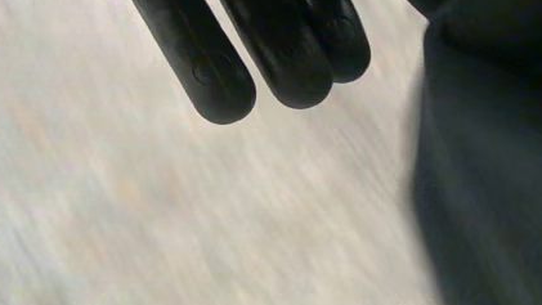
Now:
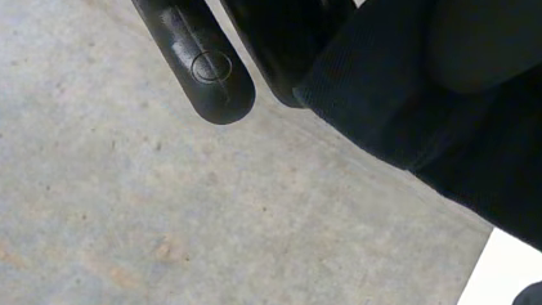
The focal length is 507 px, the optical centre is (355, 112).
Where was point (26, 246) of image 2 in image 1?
[52, 132]
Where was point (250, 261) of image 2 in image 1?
[242, 226]
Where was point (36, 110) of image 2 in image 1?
[111, 16]
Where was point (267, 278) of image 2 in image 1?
[251, 247]
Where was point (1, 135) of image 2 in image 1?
[72, 26]
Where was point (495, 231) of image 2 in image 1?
hidden
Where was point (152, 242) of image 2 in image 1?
[163, 173]
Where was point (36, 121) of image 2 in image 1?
[106, 26]
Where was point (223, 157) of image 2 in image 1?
[255, 123]
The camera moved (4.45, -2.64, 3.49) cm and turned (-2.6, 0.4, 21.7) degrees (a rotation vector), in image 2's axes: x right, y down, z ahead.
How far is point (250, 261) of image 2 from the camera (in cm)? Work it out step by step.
Match in image 1: (242, 226)
Lens distortion: small
With the camera's turn undone = (242, 226) rotated by (2.6, -0.4, -21.7) degrees = (285, 237)
Disparity in x = 285 − 250 = 35 px
Pixels from centre = 285 − 355 = -70 px
Depth = (focal length × move right − pixels from centre × move ahead) ÷ disparity = (507 × 4.45 − (-70) × 3.49) ÷ 35 = (2256.15 − (-244.3)) ÷ 35 = 2500.45 ÷ 35 = 71.4 cm
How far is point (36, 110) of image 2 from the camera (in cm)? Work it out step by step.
Match in image 1: (111, 16)
Lens distortion: small
With the camera's turn undone = (111, 16) rotated by (2.6, -0.4, -21.7) degrees = (83, 91)
Disparity in x = 83 − 36 = 47 px
Pixels from centre = 83 − 355 = -272 px
Depth = (focal length × move right − pixels from centre × move ahead) ÷ disparity = (507 × 4.45 − (-272) × 3.49) ÷ 47 = (2256.15 − (-949.28)) ÷ 47 = 3205.43 ÷ 47 = 68.2 cm
